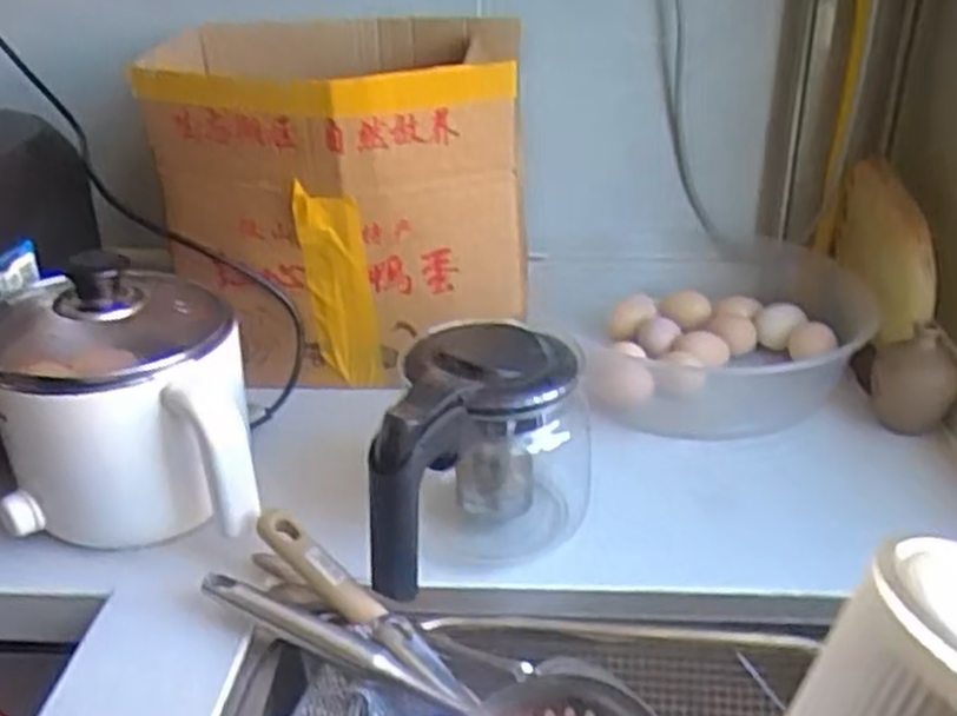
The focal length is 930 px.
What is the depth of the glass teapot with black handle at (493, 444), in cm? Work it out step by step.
Endpoints: (479, 321), (479, 561)
Real size ≈ 15.2 cm
Size in the image = 561 - 321 = 240 px
Depth = focal length · real size / size in the image = 930 · 15.2 / 240 = 58.9 cm
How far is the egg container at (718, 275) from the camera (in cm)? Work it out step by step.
Endpoints: (572, 337), (878, 313)
Real size ≈ 26.9 cm
Size in the image = √((878 - 572)² + (337 - 313)²) = 307 px
Depth = focal length · real size / size in the image = 930 · 26.9 / 307 = 81.5 cm
